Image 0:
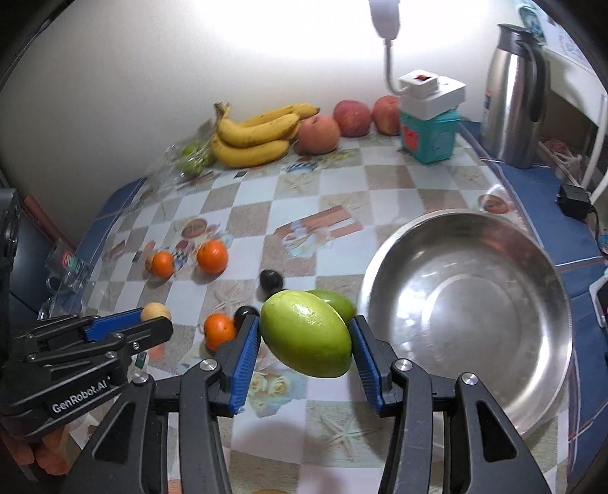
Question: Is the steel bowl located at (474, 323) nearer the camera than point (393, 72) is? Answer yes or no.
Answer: yes

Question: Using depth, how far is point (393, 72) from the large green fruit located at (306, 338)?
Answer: Estimated: 50.9 cm.

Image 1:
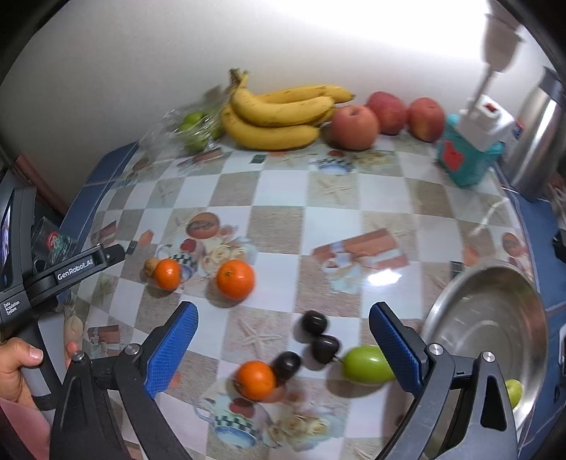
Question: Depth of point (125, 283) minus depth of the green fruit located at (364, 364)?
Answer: Roughly 11.1 cm farther from the camera.

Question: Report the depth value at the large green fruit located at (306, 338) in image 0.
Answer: 9.9 cm, roughly.

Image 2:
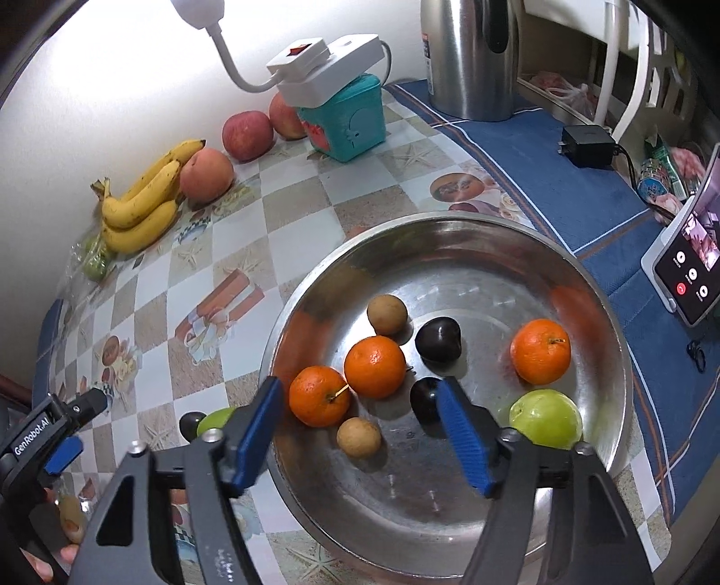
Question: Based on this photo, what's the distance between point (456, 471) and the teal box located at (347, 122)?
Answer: About 30.5 cm, straight-line.

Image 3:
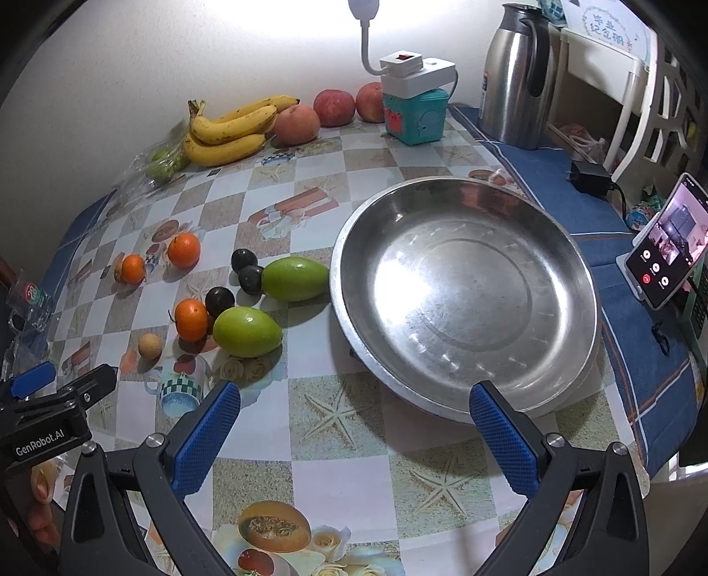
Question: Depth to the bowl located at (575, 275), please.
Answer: Its depth is about 18.8 cm.

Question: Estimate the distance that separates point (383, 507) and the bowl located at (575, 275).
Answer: Looks like 24.9 cm.

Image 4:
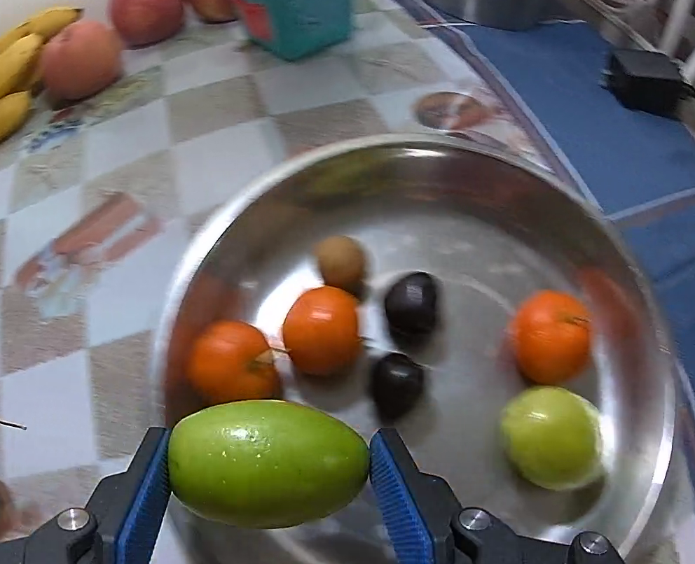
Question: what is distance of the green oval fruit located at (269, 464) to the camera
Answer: The depth is 9.5 cm.

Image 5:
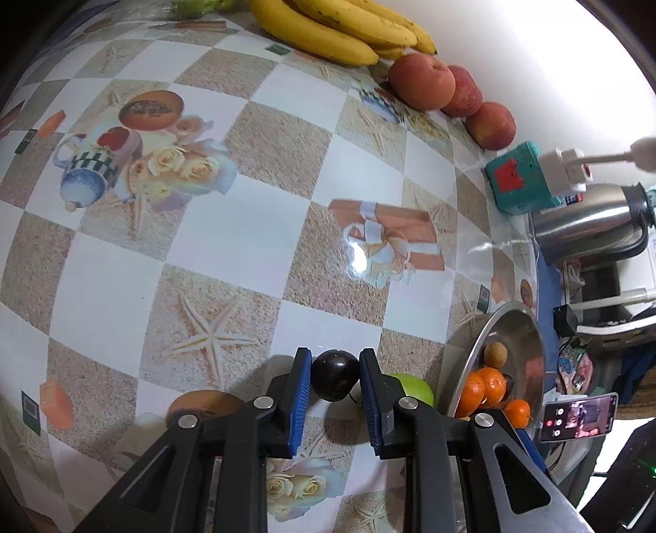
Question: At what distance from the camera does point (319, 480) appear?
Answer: 12.6 cm or so.

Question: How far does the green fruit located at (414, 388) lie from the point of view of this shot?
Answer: The depth is 12.6 cm.

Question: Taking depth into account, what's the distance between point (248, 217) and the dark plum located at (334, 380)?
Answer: Somewhere around 9.6 cm.

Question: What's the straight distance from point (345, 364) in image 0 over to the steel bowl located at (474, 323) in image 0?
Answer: They're about 15.6 cm apart.

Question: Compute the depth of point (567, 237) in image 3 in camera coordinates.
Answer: I'd estimate 19.6 cm.

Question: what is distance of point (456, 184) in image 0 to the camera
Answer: Point (456, 184) in image 0 sits about 26.5 cm away.

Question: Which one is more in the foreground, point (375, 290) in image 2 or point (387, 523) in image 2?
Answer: Looks like point (387, 523) in image 2.

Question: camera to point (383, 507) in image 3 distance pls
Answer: 14.0 cm from the camera.

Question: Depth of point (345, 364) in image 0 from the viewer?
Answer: It's 10.4 cm away.

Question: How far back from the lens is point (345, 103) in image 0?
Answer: Depth: 35.2 cm.

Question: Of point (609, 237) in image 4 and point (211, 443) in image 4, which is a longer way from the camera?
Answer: Point (609, 237) in image 4, I'd say.

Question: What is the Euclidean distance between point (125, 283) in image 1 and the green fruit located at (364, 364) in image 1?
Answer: Roughly 31.7 cm in a straight line.

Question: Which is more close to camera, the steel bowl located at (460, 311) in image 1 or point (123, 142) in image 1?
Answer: Should be the steel bowl located at (460, 311) in image 1.

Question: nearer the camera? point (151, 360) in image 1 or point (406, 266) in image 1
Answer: Point (151, 360) in image 1, I think.

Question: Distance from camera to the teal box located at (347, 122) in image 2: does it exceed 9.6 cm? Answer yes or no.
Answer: yes

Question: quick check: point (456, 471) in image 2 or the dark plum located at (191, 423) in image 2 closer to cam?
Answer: Point (456, 471) in image 2, I think.

